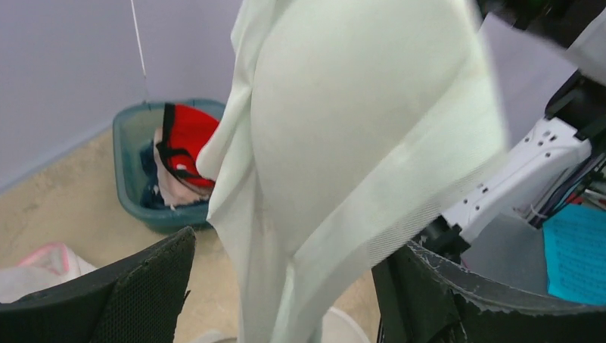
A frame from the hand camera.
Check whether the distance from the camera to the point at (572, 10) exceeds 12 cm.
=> yes
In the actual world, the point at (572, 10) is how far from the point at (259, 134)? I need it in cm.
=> 27 cm
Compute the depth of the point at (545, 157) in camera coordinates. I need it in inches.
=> 16 in
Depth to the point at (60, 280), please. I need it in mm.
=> 443 mm
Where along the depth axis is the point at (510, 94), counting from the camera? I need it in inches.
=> 24 in
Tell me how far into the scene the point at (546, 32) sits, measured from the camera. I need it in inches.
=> 10 in
